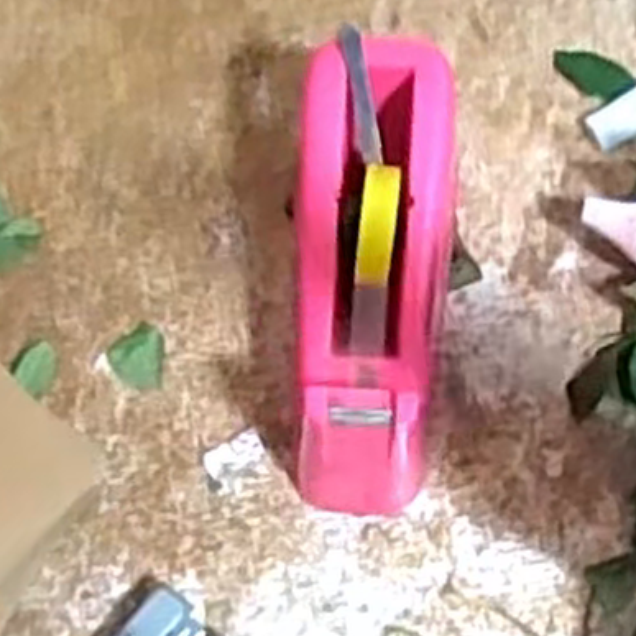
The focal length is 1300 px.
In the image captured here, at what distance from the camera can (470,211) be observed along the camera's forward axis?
0.68 metres

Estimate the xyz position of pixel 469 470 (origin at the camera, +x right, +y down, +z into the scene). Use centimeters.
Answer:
(7.4, 7.5, 63.5)

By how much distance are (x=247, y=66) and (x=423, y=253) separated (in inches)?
7.26

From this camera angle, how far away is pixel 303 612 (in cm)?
61.4

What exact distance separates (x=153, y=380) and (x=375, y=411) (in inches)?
5.92

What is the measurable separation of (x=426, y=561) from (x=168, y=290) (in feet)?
0.62

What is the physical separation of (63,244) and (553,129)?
0.26 meters

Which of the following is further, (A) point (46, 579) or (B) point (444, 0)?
(B) point (444, 0)

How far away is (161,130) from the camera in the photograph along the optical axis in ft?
2.30

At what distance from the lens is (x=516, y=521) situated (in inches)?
24.70

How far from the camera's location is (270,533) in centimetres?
62.7

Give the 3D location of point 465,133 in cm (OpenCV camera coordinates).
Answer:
(7.9, -9.8, 69.8)

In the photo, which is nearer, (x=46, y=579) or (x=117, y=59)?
(x=46, y=579)

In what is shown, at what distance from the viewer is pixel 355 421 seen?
0.55 meters

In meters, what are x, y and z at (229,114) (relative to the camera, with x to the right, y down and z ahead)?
(-0.047, -0.108, 0.703)

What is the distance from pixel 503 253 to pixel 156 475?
210mm

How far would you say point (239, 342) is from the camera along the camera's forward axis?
25.98 inches

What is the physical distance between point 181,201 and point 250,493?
160 millimetres

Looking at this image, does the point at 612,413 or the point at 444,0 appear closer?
the point at 612,413

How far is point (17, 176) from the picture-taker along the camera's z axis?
0.69m

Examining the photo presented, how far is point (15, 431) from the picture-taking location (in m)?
0.62
